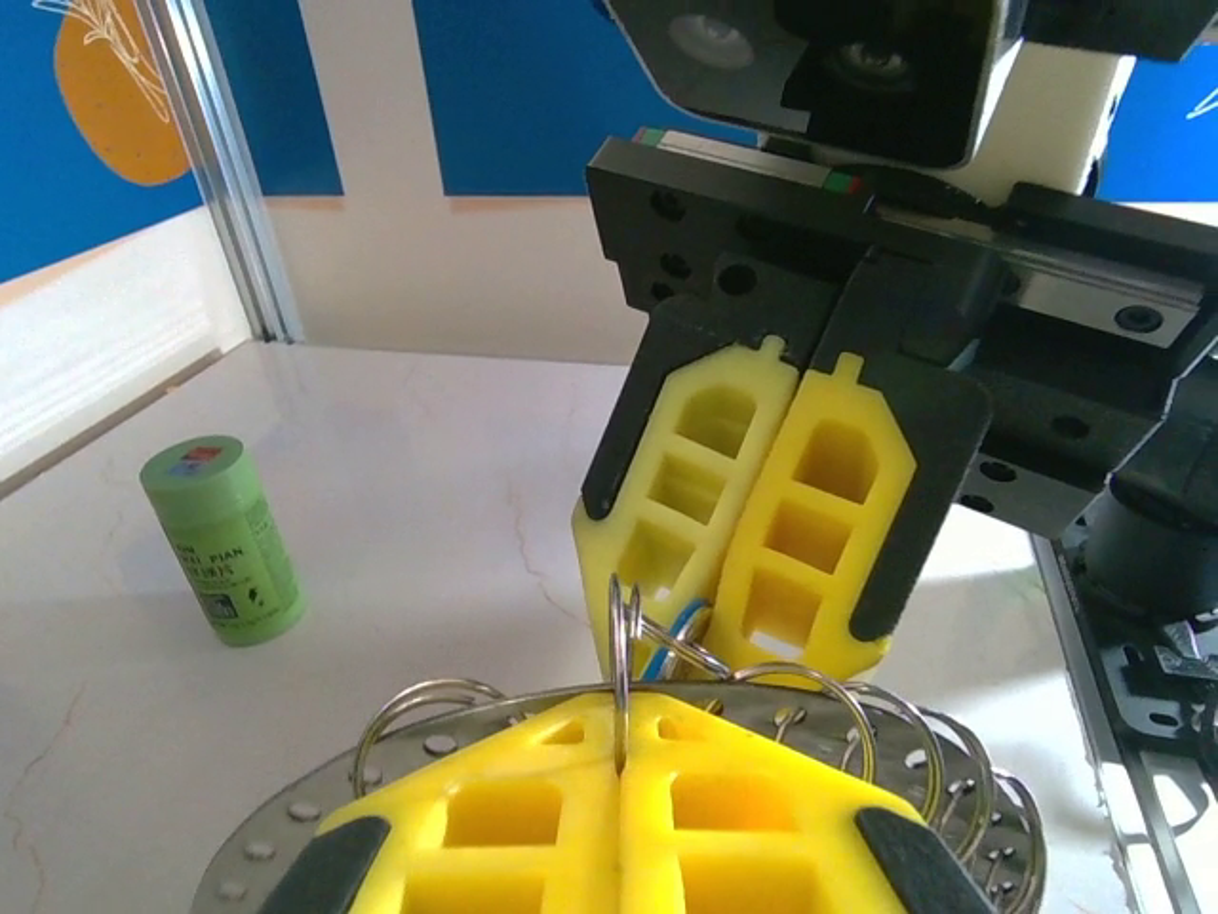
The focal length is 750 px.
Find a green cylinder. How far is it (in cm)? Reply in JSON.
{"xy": [200, 484], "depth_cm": 35.5}
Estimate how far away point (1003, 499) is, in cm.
14.8
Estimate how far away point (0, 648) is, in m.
0.42
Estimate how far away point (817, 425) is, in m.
0.11
